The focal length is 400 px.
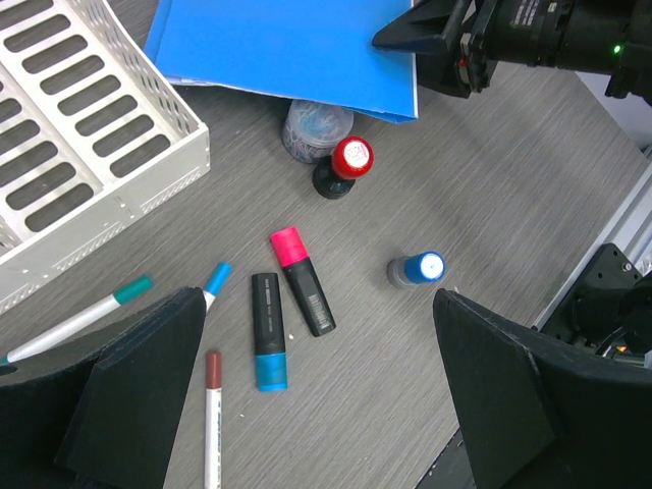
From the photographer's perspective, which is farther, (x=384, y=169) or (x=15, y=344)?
(x=384, y=169)

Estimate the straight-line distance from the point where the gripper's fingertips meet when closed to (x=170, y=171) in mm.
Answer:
222

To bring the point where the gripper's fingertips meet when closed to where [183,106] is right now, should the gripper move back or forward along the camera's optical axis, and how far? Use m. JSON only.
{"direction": "forward", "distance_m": 0.152}

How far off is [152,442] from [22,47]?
1.329 ft

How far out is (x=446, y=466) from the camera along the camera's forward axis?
0.394 m

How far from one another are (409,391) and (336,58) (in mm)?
329

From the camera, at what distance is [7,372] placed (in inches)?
2.82

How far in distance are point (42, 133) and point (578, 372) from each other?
1.373 ft

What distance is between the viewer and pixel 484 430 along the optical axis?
0.103 metres

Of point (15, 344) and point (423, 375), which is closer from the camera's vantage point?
point (15, 344)

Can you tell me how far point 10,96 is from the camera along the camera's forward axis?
13.46 inches

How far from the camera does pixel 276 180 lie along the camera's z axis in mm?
398

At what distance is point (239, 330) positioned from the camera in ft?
1.199

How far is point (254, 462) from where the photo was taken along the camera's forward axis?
350 millimetres

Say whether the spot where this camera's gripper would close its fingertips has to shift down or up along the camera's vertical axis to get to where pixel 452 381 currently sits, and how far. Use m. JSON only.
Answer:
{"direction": "down", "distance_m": 0.025}

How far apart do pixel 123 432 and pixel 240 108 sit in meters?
0.361

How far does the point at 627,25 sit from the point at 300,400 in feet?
1.281

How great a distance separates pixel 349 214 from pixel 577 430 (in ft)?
1.162

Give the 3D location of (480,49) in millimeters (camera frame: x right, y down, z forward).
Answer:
(127, -163, 328)

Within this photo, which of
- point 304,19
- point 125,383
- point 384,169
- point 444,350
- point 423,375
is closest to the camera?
point 125,383

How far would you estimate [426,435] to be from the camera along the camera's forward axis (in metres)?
0.396

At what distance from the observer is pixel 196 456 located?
339mm

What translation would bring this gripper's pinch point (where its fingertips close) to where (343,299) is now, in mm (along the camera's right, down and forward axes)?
(20, 34, 248)

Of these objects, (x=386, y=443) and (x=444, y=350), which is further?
(x=386, y=443)

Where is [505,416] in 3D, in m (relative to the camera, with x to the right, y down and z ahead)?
(0.041, 0.039, 0.091)

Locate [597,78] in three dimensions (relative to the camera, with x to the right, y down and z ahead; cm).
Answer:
(36.6, -22.7, 53.4)

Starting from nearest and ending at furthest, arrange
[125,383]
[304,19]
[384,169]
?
[125,383] < [304,19] < [384,169]
